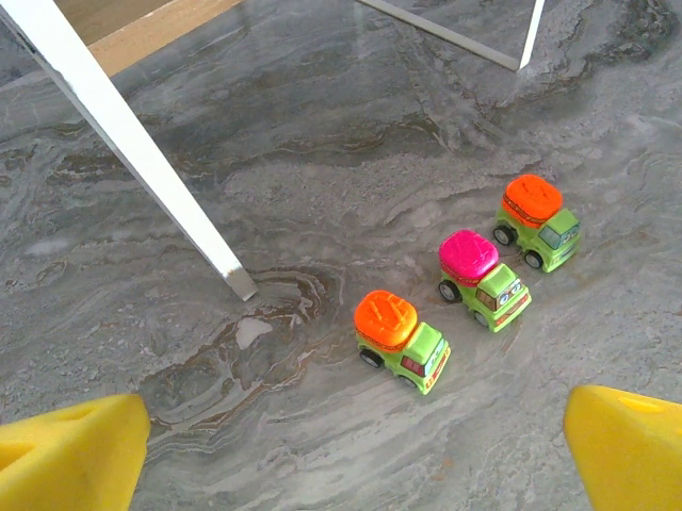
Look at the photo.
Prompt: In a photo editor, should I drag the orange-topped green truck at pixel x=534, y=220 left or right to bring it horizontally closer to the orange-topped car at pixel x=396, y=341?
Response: left

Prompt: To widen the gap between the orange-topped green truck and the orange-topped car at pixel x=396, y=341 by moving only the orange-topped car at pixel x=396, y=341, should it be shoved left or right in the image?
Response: left

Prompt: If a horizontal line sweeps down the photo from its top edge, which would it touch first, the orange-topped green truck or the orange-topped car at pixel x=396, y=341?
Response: the orange-topped green truck

